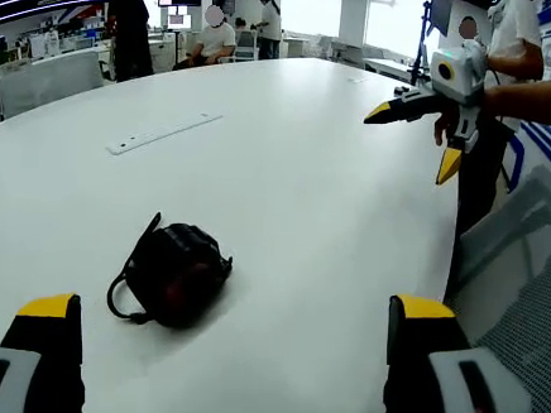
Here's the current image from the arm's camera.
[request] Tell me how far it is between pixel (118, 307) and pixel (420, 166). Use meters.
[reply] Approximately 0.624 m.
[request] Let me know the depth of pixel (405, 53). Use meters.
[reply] Approximately 4.264 m.
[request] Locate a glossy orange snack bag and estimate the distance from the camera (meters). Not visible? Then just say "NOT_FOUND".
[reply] NOT_FOUND
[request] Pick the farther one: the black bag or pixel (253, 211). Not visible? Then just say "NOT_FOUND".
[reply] Pixel (253, 211).
